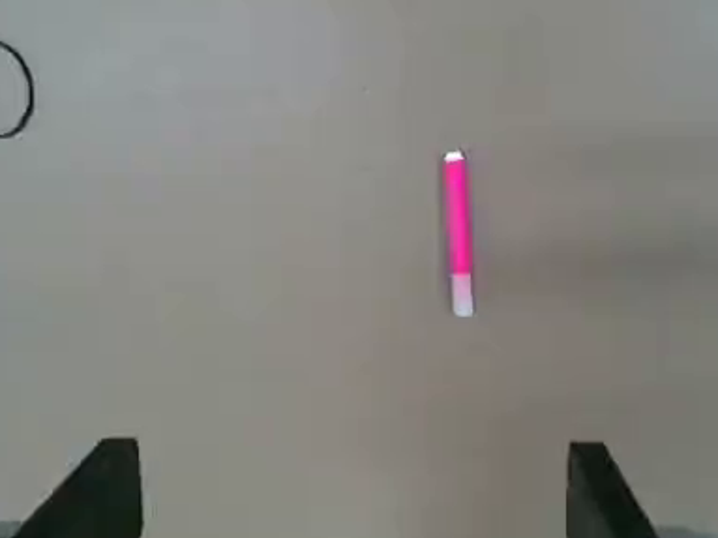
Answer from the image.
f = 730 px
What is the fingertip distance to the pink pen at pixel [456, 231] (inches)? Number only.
17.1
